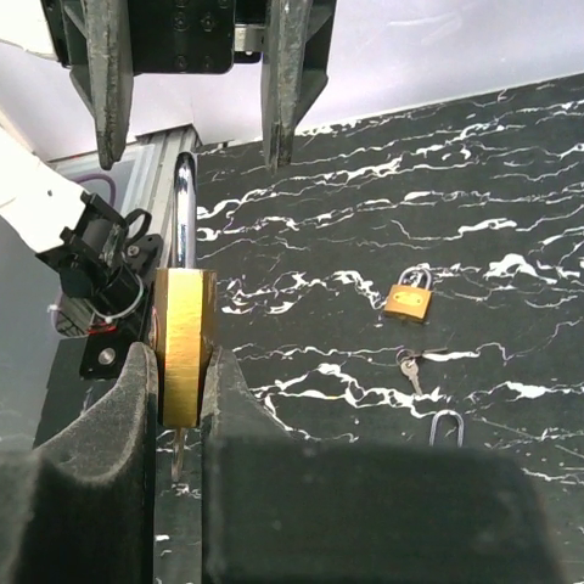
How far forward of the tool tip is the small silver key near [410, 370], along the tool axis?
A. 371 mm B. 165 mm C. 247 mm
B.
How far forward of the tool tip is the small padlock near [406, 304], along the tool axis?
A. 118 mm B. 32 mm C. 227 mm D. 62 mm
C.
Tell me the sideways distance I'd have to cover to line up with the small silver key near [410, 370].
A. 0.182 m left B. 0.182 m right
B.
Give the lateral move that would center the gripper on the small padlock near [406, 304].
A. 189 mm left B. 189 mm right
B.
